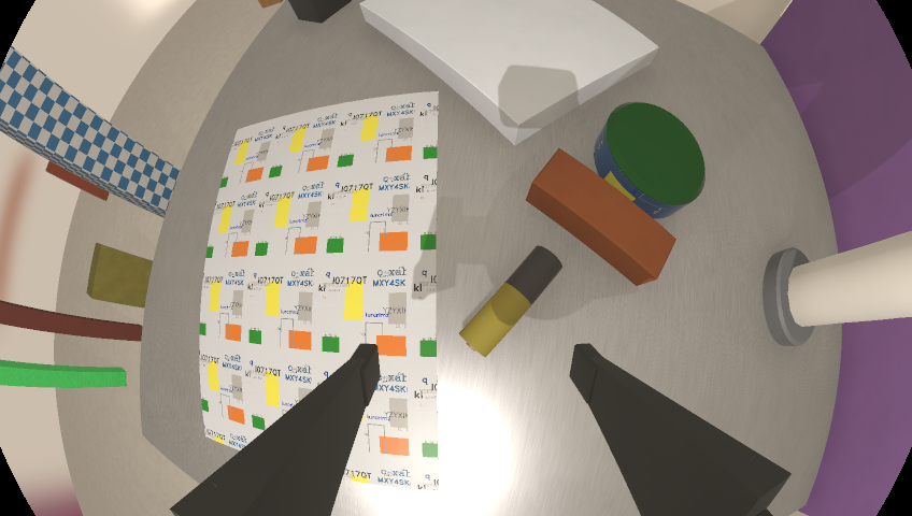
the block at [601, 218] side-to-side offset from the gripper axis (centimetres): 7.6 right
fingertip-to-battery distance (centimetres): 5.5
the box at [516, 53] distance along gripper axis (centimetres): 11.3
the sheet of paper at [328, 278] offset from fingertips (centimetres): 9.5 left; 1.6 up; 8.2 forward
wrist-cam vertical offset from the gripper's centerline to the box at [516, 53] (centimetres): 18.8 up
hand-frame displacement to the can (centimetres): 11.8 right; 9.9 up; 6.3 forward
